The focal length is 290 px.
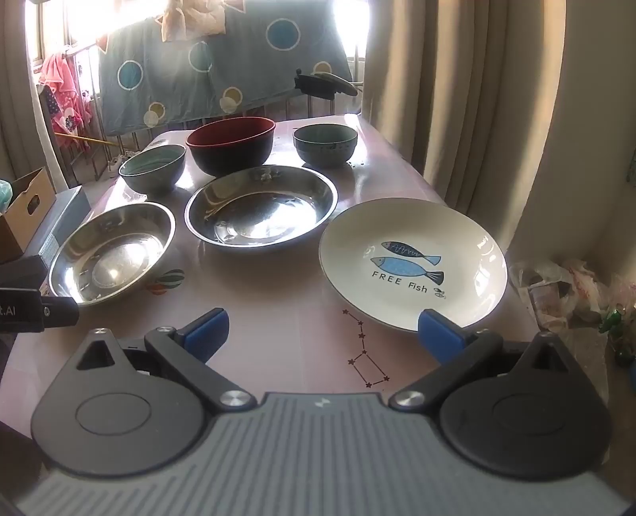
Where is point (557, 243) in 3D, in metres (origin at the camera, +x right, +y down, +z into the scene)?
(0.887, -0.008, 0.879)

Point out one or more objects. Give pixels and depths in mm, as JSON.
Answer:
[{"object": "white fish plate", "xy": [413, 262], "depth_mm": 308}]

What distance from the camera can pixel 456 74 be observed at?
668 millimetres

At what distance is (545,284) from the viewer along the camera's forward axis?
88.4 centimetres

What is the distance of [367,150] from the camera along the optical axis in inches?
23.48

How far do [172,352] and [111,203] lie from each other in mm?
531

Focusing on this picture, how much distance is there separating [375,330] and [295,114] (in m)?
1.99

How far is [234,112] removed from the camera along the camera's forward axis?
1.83 metres

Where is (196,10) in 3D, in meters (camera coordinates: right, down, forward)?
(-0.675, -1.237, 1.077)

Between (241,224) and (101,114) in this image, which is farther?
(101,114)

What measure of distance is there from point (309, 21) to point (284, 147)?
4.877 feet

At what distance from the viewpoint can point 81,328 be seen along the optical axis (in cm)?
23.5

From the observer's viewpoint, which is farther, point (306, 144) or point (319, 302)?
point (306, 144)

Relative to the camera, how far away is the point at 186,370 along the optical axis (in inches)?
2.48

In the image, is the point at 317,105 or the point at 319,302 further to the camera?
the point at 317,105

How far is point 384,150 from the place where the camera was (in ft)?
1.96

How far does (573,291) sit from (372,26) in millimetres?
1155

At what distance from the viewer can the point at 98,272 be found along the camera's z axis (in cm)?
30.4
